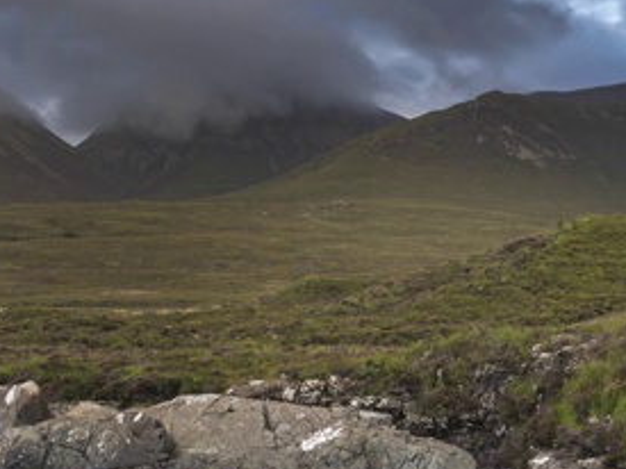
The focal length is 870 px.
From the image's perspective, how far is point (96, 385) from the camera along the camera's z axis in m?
52.6

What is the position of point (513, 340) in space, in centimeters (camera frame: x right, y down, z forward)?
(994, 546, 4643)

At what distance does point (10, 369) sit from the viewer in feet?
186

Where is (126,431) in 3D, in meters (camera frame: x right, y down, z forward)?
(-6.86, 7.30, 31.30)

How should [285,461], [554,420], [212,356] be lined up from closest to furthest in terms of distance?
[285,461] → [554,420] → [212,356]

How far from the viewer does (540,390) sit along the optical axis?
4256 centimetres

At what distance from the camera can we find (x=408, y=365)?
48.0 meters

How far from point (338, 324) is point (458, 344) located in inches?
1051

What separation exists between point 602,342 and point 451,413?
25.5ft

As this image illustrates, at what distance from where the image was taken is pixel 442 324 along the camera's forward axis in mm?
67769

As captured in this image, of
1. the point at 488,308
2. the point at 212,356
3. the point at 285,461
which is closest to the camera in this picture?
the point at 285,461

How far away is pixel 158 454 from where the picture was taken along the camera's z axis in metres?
30.5

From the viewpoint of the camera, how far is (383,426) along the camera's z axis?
31.3 m

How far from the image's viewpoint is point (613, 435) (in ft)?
123

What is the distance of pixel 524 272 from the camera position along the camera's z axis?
273 feet

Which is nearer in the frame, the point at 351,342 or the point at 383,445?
the point at 383,445

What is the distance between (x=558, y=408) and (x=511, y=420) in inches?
87.5

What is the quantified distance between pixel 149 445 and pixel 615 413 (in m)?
19.9

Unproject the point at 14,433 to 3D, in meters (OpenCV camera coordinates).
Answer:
(-11.37, 7.65, 31.76)

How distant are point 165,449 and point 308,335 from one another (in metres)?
37.8

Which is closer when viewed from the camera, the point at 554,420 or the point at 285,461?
the point at 285,461

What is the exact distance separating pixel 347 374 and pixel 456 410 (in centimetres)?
791
